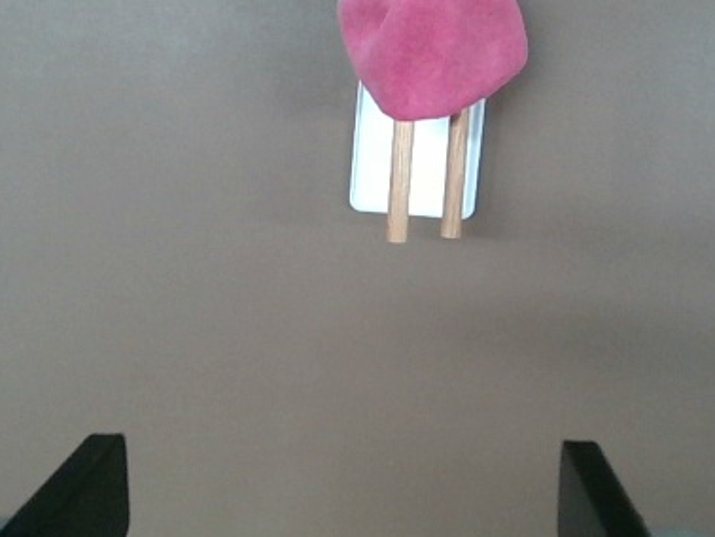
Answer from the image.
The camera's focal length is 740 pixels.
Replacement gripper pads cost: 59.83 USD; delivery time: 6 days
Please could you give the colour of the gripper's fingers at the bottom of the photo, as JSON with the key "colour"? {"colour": "black"}
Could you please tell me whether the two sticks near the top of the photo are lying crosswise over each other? No, they're roughly parallel.
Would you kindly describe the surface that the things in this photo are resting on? They are resting on a plain, smooth, brownish-grey surface.
Now determine: the crimson-pink cloth @ (x=434, y=27) or the point at (x=530, y=477), which is farther from the camera? The point at (x=530, y=477)
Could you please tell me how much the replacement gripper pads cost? 59.83 USD
depth from camera for the point at (x=411, y=82)
Use m. 0.457 m
In the actual world, the crimson-pink cloth @ (x=434, y=27) is how far from the point at (x=439, y=314)? Use m. 0.279 m
